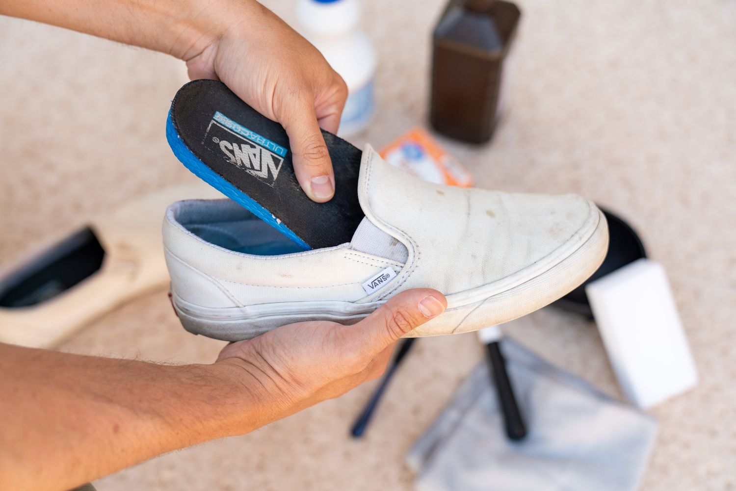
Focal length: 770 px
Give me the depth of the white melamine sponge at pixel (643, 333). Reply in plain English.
Depth: 60.1 centimetres.
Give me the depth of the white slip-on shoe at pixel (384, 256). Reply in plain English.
Depth: 48.6 centimetres.
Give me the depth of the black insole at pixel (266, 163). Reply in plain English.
Depth: 50.1 centimetres.
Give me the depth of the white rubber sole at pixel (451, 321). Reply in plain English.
Depth: 48.3 centimetres.
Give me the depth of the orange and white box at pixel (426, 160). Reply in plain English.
Depth: 68.9 centimetres.
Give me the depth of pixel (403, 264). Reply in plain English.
Depth: 48.5 centimetres.
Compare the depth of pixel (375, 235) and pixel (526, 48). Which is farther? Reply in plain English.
Pixel (526, 48) sits farther back.
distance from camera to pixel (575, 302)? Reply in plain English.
It's about 63.5 centimetres away.
